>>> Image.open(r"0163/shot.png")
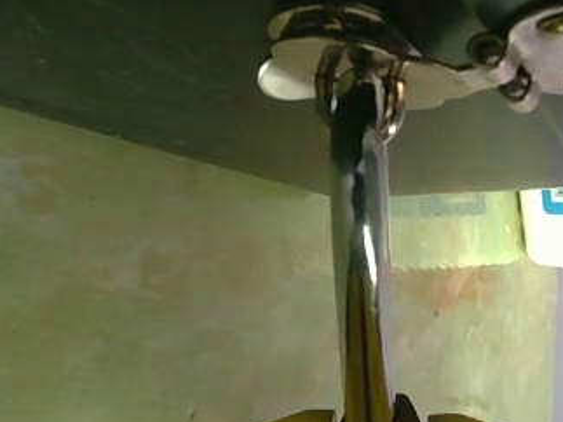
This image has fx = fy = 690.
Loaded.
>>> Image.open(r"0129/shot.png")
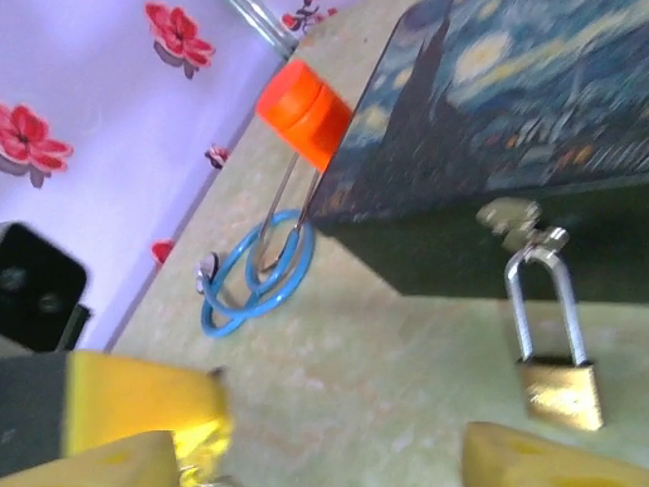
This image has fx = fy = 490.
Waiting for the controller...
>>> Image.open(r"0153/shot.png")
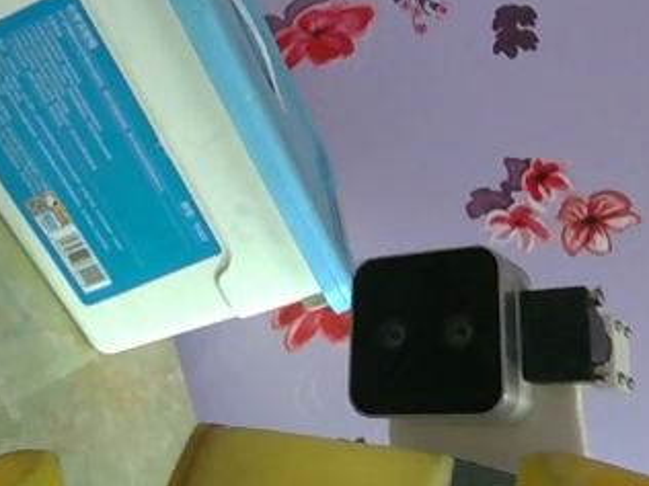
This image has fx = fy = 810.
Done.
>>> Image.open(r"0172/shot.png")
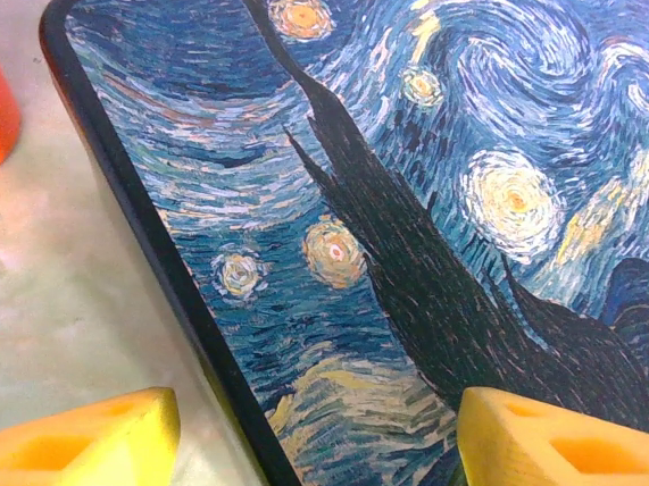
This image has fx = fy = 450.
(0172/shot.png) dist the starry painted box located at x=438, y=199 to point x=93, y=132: 82 mm
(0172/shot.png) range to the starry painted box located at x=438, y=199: 115 mm
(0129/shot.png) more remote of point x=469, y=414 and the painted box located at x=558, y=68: point x=469, y=414
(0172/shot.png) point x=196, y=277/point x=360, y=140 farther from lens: point x=360, y=140
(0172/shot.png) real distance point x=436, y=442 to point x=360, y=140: 72 mm
